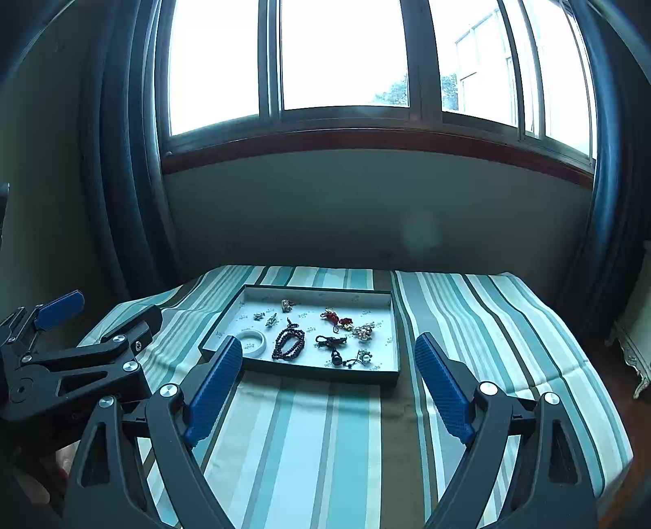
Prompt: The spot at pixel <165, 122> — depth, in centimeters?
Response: 78.6 cm

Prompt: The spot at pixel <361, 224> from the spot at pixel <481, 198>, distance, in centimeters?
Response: 46.8 cm

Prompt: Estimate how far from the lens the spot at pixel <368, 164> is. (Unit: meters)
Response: 0.767 m

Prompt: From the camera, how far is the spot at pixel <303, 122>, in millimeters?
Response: 765 mm

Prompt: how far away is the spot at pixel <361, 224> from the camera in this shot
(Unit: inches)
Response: 34.3 in

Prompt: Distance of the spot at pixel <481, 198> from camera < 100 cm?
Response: yes

